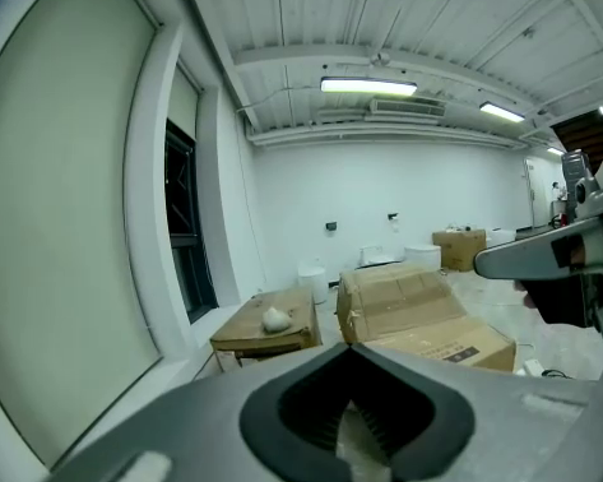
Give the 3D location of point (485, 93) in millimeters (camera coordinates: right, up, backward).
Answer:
(2544, 2293, -1636)

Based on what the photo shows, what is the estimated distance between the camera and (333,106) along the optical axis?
8.136 feet

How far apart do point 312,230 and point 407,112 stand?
223.5 centimetres

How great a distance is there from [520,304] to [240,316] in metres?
2.36

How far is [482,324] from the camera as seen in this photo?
52.5cm

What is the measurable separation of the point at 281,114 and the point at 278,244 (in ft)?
6.32

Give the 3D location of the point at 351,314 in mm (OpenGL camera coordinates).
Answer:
(208, -321, -782)

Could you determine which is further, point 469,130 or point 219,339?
point 469,130

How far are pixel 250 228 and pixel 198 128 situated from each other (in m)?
1.19

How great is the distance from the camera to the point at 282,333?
0.78m

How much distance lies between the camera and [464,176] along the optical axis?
109.32 inches

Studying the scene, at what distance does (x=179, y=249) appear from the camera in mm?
1578

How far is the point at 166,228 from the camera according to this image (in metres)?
0.94

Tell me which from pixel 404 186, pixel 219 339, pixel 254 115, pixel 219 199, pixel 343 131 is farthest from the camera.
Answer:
pixel 404 186

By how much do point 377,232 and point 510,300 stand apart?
2.06 metres

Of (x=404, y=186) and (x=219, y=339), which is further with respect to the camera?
(x=404, y=186)

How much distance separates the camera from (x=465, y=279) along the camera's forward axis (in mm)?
1972

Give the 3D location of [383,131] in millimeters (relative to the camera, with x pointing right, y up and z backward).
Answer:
(1186, 1716, -2577)

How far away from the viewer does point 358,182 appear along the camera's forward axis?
9.495ft

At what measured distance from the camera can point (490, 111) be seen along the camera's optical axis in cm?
165.1

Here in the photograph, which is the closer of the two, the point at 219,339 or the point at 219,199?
the point at 219,339

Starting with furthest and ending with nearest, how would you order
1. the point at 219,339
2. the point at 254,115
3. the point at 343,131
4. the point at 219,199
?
the point at 343,131, the point at 254,115, the point at 219,199, the point at 219,339

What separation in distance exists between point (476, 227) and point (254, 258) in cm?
396.2
